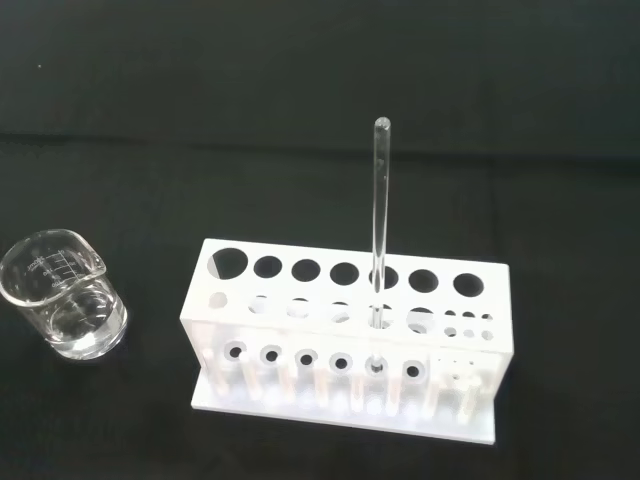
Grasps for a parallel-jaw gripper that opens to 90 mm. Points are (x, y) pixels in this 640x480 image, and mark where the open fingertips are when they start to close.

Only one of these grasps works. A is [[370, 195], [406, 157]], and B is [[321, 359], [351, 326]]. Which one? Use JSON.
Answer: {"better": "A", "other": "too_narrow"}

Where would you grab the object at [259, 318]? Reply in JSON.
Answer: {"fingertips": [[345, 180], [411, 148]]}

